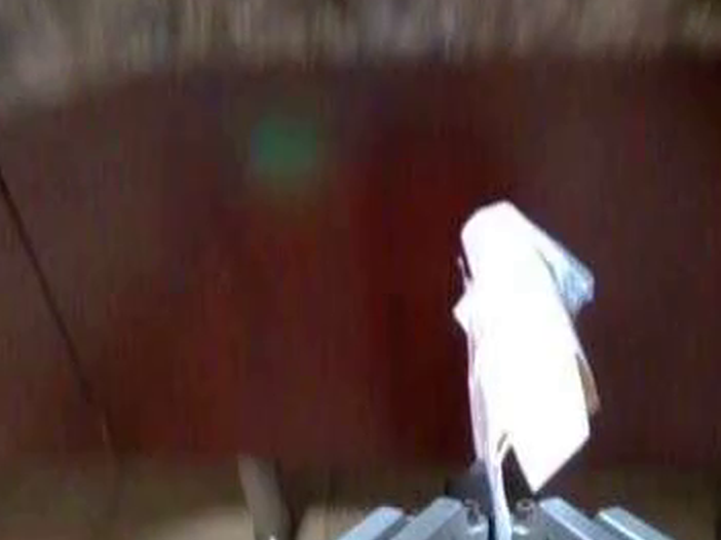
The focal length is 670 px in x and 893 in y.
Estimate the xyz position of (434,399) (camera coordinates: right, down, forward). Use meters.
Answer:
(0.075, 0.097, 0.664)

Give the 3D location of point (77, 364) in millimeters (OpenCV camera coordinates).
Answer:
(-272, 69, 693)

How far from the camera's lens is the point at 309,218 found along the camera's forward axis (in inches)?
22.36

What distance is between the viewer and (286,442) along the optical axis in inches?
28.56

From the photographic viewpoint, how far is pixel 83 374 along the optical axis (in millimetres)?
698

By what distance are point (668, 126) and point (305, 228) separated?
29.8 cm

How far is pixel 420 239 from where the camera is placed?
0.56m

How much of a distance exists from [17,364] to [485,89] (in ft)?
1.68

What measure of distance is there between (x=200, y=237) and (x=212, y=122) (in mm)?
94

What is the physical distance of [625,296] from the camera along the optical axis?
1.876 ft

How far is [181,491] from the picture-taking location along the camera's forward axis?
98.8 centimetres

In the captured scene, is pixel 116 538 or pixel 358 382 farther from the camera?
pixel 116 538

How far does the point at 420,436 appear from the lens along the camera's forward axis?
69.3 centimetres

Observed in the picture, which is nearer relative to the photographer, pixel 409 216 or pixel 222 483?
pixel 409 216

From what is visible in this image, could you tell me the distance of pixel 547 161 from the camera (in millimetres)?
509

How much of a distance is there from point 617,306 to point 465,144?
19.2 centimetres

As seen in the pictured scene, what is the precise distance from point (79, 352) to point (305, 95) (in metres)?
0.33

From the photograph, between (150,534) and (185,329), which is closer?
(185,329)

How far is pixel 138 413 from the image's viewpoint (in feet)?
2.37

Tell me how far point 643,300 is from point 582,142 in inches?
5.76

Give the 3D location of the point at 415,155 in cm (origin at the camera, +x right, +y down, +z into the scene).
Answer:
(4.4, -6.7, 52.1)
